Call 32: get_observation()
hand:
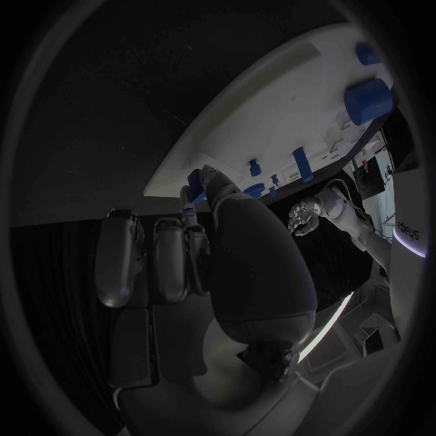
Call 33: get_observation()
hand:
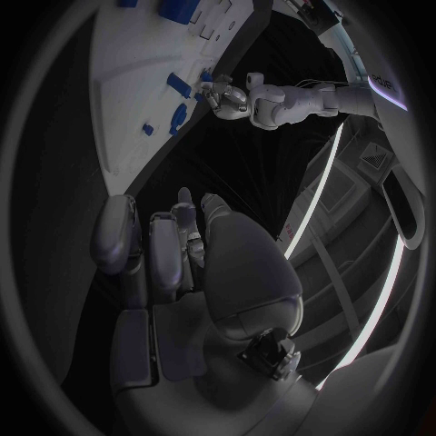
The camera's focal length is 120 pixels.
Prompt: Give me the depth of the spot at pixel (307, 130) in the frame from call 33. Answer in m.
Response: about 0.870 meters

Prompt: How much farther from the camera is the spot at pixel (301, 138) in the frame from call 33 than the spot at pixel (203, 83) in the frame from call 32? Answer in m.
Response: 0.816 meters

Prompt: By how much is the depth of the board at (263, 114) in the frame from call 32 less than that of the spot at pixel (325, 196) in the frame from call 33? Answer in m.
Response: 1.587 meters

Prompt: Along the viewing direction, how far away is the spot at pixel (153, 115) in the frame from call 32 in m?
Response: about 0.076 meters

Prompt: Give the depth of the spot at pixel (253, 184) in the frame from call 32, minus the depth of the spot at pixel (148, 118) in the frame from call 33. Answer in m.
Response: 0.131 meters

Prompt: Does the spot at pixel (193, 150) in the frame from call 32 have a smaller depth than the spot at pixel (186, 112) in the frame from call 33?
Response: yes

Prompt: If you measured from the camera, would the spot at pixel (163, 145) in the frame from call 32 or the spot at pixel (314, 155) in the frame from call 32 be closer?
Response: the spot at pixel (163, 145) in the frame from call 32

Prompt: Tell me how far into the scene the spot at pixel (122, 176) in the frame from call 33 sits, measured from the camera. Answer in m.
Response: about 0.190 meters

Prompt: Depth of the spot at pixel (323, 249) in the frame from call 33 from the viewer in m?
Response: about 1.422 meters

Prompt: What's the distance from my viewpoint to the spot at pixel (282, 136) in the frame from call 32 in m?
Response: about 0.114 meters

